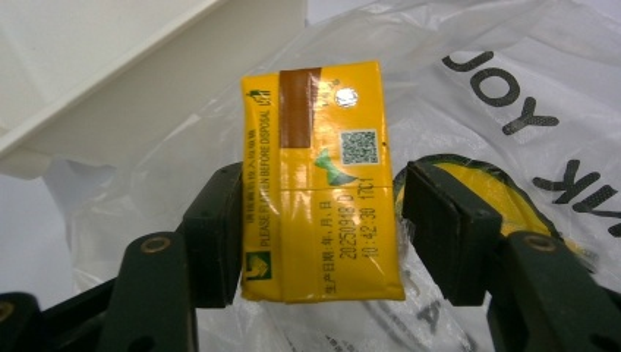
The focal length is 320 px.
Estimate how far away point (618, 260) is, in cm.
16.0
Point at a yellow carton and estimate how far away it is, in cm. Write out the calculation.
Position in the image: (320, 232)
Edges: (300, 70), (323, 299)
Size in pixels = √((323 − 300)² + (299 − 70)²) = 230 px
Actual size ≈ 6.1 cm
Distance = focal length × actual size ÷ size in pixels = 320 × 6.1 ÷ 230 = 8.5 cm
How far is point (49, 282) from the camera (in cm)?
18.9
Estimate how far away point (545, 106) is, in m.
0.177
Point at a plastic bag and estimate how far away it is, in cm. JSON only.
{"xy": [510, 104], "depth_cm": 17.9}
